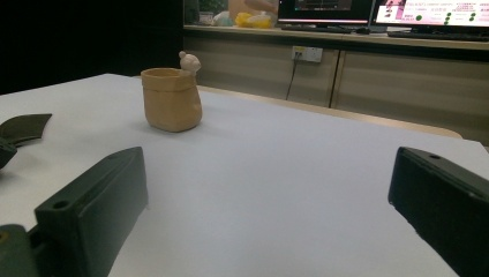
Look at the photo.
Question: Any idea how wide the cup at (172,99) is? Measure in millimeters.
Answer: 76

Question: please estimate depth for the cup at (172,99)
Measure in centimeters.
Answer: 33.8

